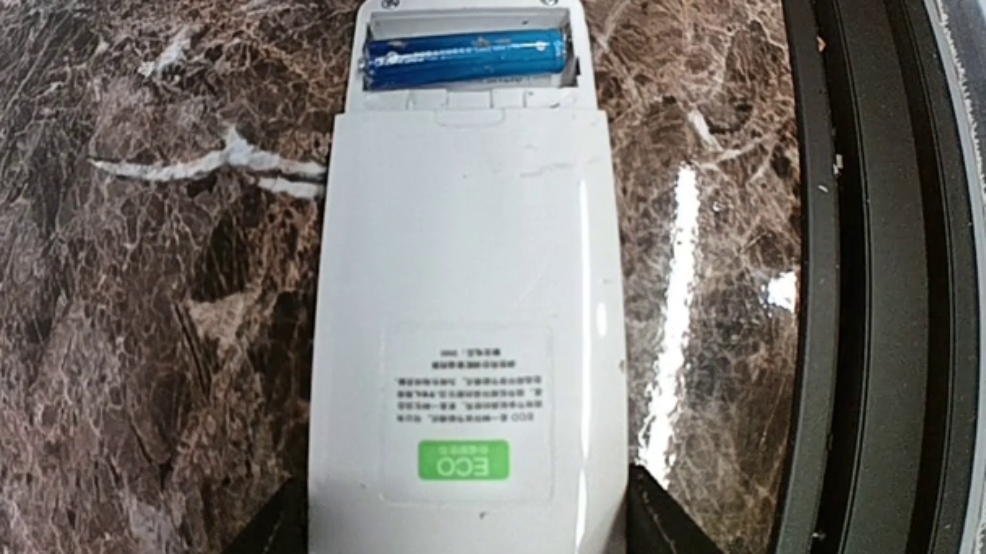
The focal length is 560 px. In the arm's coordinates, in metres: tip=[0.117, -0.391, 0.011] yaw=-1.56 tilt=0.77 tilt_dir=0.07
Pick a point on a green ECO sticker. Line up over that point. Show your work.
Green ECO sticker: at (445, 460)
Going straight down, the gripper lands at: (465, 502)
Gap right in the picture ≈ -0.003 m
Gap up in the picture ≈ 0.009 m
Picture right, in the arm's axes = (cos(yaw), sin(yaw)) = (cos(-1.56), sin(-1.56)) = (0.011, -1.000)
Picture up, in the arm's axes = (-sin(yaw), cos(yaw)) = (1.000, 0.011)
Move = gap right * picture right + gap up * picture up = -0.003 * (0.011, -1.000) + 0.009 * (1.000, 0.011) = (0.009, 0.003) m
Target = tip + move = (0.117, -0.391) + (0.009, 0.003) = (0.126, -0.388) m
Length of the move = sqrt(0.009^2 + 0.003^2) = 0.009 m
Lined up before moving (within 0.02 m)? 0.009 < 0.02, so yes
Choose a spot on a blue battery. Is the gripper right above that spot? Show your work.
Blue battery: at (410, 62)
Going straight down, the gripper lands at: (465, 502)
Gap right in the picture ≈ -0.009 m
Gap up in the picture ≈ 0.087 m
Picture right, in the arm's axes = (cos(yaw), sin(yaw)) = (cos(-1.56), sin(-1.56)) = (0.011, -1.000)
Picture up, in the arm's axes = (-sin(yaw), cos(yaw)) = (1.000, 0.011)
Move = gap right * picture right + gap up * picture up = -0.009 * (0.011, -1.000) + 0.087 * (1.000, 0.011) = (0.087, 0.010) m
Target = tip + move = (0.117, -0.391) + (0.087, 0.010) = (0.204, -0.381) m
Length of the move = sqrt(0.087^2 + 0.010^2) = 0.088 m
Lined up (within 0.02 m)? 0.088 >= 0.02, so no
